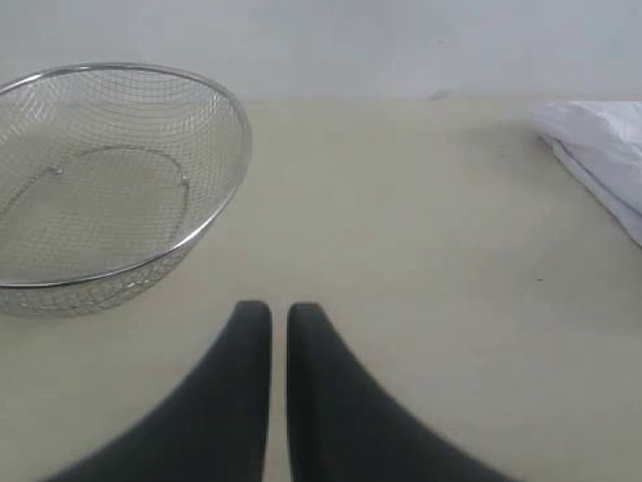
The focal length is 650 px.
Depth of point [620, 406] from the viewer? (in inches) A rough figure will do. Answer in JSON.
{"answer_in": 15}

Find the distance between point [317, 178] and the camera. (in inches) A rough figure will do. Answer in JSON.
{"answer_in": 22}

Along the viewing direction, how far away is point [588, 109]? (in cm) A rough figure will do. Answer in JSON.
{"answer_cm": 66}

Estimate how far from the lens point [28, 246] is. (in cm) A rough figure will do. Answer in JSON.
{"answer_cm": 44}

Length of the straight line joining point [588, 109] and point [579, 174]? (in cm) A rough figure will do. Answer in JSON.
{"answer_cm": 9}

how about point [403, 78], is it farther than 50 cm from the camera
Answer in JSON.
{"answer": true}

